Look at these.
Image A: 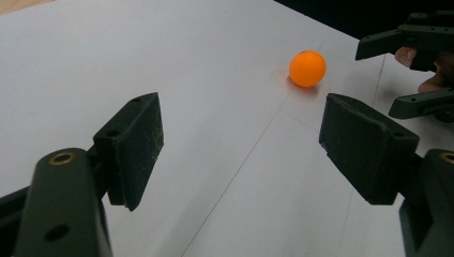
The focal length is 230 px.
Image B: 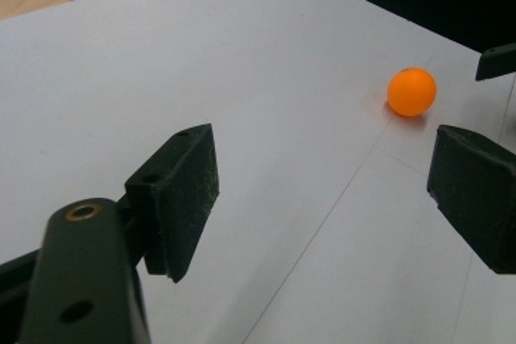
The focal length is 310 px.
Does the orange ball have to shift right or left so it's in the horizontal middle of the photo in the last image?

left

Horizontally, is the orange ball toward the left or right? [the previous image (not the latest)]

right

